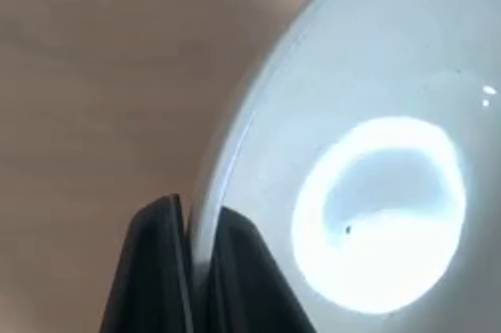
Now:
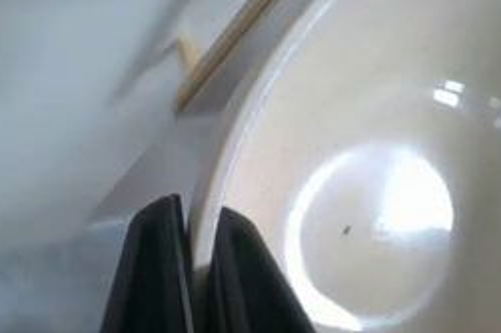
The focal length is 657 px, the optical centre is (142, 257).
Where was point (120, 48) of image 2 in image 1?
out of view
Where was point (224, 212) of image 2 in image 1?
on the gripper
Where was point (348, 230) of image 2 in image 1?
moved
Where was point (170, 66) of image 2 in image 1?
out of view
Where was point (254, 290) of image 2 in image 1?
on the gripper
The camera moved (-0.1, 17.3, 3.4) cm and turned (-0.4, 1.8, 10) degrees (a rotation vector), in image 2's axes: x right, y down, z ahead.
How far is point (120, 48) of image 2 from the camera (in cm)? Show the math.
Match in image 1: out of view, so can't triangulate
Depth by eye ≈ 32.9 cm
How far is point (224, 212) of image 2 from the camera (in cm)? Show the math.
Match in image 1: it moves with the camera, so can't triangulate
Depth by eye ≈ 11.6 cm
